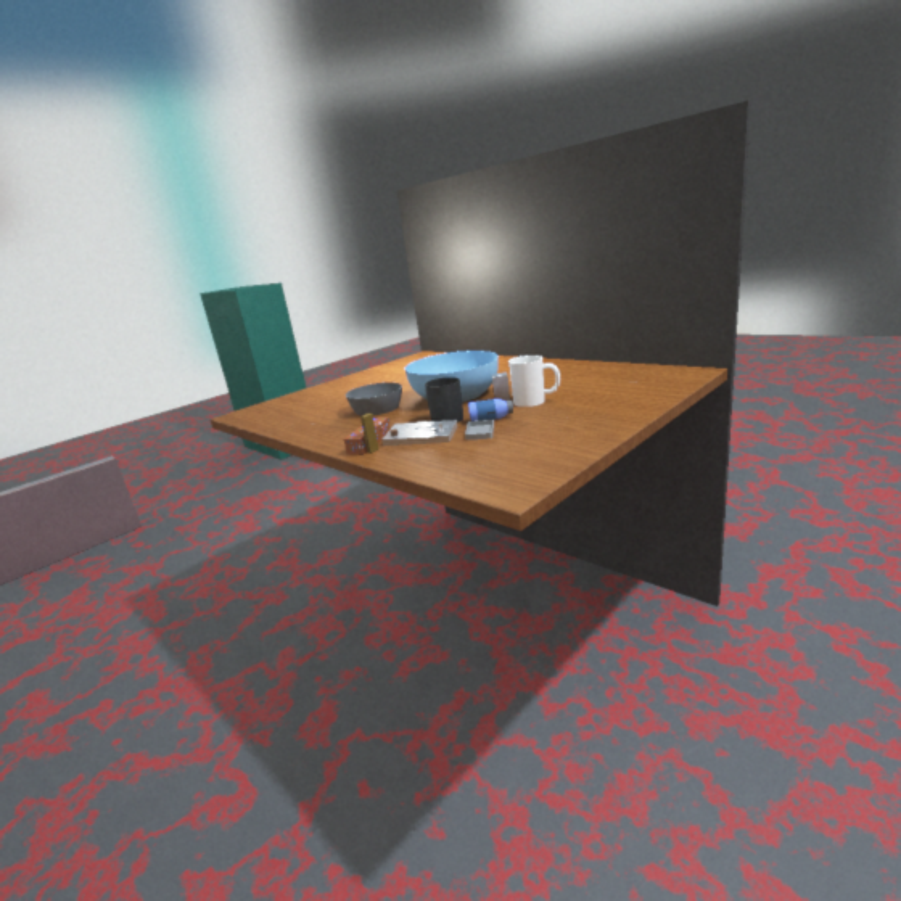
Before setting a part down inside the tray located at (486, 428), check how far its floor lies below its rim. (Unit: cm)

1 cm

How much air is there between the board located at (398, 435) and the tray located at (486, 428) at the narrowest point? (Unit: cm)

3 cm

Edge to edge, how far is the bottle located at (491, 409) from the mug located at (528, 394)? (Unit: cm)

6 cm

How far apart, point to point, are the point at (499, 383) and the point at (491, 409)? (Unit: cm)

15 cm

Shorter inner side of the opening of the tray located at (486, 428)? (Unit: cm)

5 cm

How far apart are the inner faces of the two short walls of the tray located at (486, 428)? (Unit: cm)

8 cm

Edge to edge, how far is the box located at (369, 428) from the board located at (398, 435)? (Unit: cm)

2 cm

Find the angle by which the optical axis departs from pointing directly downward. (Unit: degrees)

69°

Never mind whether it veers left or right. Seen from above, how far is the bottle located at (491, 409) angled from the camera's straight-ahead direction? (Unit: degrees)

90°

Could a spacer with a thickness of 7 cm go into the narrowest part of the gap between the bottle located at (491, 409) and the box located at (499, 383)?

yes

